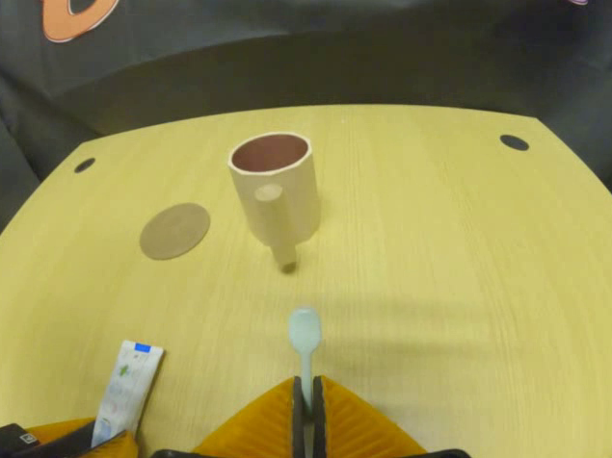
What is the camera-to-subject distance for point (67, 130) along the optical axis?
579 millimetres

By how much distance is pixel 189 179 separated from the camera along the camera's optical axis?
448 mm

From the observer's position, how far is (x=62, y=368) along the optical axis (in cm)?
22.8

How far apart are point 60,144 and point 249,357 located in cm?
78.2

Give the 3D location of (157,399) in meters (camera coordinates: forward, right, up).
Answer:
(0.207, -0.126, -0.157)

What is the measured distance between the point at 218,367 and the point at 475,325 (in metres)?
0.219

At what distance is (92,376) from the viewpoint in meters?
0.223

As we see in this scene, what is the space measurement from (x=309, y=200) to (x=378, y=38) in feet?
1.309

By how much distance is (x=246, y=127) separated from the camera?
1.821 ft

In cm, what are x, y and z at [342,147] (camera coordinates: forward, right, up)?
(46.3, 5.5, 14.0)

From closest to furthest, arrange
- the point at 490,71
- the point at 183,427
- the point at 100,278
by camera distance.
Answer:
the point at 183,427 < the point at 100,278 < the point at 490,71

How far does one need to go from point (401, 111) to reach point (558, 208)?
35.0 centimetres

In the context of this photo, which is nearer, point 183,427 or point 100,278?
point 183,427

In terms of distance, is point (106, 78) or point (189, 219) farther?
point (106, 78)

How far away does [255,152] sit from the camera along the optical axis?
1.039ft

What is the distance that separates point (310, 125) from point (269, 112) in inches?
4.54

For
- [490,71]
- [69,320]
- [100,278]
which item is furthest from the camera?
[490,71]

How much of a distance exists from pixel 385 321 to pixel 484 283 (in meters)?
0.106

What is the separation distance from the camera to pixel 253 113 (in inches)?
23.48

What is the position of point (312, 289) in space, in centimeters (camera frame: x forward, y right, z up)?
(27.9, 0.6, -6.0)

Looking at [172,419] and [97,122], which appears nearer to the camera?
[172,419]

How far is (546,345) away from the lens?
0.198 m

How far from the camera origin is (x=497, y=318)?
0.230 m
